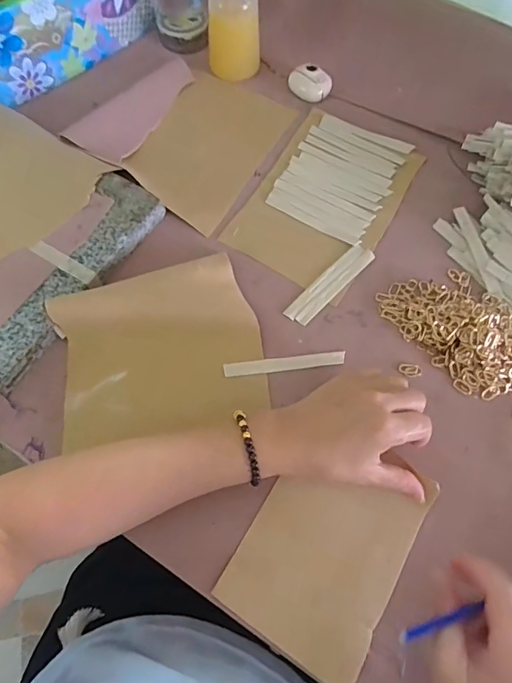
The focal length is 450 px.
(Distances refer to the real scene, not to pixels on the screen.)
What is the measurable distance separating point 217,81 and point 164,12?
117 millimetres

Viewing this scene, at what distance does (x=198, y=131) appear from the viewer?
53.8 cm

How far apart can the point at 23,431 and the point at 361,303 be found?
33.9 centimetres

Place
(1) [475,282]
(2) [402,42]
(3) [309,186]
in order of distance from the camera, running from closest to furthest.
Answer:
(1) [475,282]
(3) [309,186]
(2) [402,42]

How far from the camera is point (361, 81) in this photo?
1.970 feet

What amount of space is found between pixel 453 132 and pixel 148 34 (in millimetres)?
427

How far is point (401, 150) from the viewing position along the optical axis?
54.0 centimetres

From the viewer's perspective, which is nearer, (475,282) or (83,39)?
(475,282)

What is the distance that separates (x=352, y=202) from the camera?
20.03 inches

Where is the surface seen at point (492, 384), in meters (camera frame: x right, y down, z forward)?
(0.222, 0.040, 0.419)

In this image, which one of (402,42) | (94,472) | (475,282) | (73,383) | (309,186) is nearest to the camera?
(94,472)

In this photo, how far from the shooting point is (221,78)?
574mm

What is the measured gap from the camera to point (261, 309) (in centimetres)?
44.9

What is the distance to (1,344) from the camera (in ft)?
1.309

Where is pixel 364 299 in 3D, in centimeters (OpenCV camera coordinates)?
(11.2, -4.3, 45.8)

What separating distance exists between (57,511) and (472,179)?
541mm

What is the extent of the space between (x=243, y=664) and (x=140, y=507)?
15.2 cm

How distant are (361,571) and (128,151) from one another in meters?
0.487

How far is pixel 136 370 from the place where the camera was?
41.3cm

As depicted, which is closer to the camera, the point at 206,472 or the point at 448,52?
the point at 206,472

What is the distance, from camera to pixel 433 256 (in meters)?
0.481

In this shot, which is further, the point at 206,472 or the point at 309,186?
the point at 309,186

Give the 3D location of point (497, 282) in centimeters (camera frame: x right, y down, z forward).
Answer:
(25.1, -6.2, 46.5)
